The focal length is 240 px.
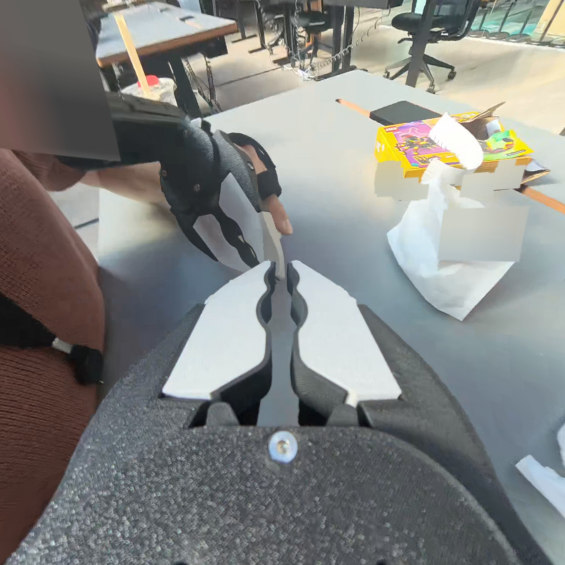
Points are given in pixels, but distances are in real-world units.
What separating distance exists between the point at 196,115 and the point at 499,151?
186.0 centimetres

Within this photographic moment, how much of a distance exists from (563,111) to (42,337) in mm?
3049

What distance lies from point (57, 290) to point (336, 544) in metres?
0.288

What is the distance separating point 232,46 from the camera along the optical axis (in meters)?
4.555

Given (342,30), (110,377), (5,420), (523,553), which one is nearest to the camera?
(523,553)

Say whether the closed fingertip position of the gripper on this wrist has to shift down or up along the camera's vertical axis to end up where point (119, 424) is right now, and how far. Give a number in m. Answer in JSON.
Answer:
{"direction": "down", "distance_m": 0.044}

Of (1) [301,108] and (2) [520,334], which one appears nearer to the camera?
(2) [520,334]

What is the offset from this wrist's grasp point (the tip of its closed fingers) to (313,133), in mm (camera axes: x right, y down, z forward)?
(68, -313, 370)

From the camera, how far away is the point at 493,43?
112.08 inches

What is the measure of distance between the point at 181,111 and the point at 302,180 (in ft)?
0.795

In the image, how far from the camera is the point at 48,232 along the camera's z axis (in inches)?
8.85

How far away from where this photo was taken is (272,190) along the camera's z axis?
20.4cm

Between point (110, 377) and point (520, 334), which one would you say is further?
point (110, 377)

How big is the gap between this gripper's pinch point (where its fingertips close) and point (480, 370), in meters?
0.206

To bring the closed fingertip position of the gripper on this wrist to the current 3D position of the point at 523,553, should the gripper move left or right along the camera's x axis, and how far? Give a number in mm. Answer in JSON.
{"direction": "right", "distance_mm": 41}

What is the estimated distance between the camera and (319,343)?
3.06 inches

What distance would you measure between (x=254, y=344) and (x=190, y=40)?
1837 millimetres

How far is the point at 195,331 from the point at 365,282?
0.234 metres

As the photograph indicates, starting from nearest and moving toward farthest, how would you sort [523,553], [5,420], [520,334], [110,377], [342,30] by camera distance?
[523,553] < [5,420] < [520,334] < [110,377] < [342,30]

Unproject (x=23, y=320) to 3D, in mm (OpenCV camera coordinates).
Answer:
(-200, 30, 183)

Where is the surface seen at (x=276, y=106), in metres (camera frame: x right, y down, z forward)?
(-0.016, -0.465, 0.627)

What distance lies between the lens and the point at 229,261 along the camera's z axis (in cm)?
20.7

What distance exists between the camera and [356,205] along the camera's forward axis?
358mm

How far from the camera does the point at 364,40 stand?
3641 millimetres

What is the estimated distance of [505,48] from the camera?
2717 mm

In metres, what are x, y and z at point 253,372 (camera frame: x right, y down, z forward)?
(-0.008, 0.026, 0.068)

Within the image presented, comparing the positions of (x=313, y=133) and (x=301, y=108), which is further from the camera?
(x=301, y=108)
